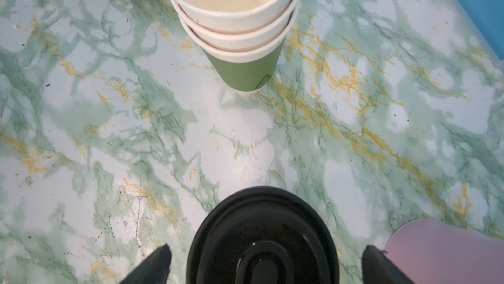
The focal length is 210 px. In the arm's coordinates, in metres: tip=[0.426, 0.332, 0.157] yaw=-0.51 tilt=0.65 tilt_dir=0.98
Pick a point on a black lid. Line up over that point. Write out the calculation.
Black lid: pixel (262, 268)
Going straight down, the gripper lands at: (257, 245)
Gap right in the picture ≈ 0.003 m
Gap up in the picture ≈ -0.010 m
Picture right, in the arm's axes = (cos(yaw), sin(yaw)) = (cos(-0.51), sin(-0.51)) = (0.873, -0.488)
Picture up, in the arm's axes = (-sin(yaw), cos(yaw)) = (0.488, 0.873)
Move = gap right * picture right + gap up * picture up = 0.003 * (0.873, -0.488) + (-0.010) * (0.488, 0.873) = (-0.002, -0.010) m
Target = tip + move = (0.426, 0.332) + (-0.002, -0.010) = (0.424, 0.322) m
Length of the move = sqrt((-0.002)^2 + (-0.010)^2) = 0.010 m
Lined up to begin with (within 0.02 m)? 0.010 < 0.02, so yes
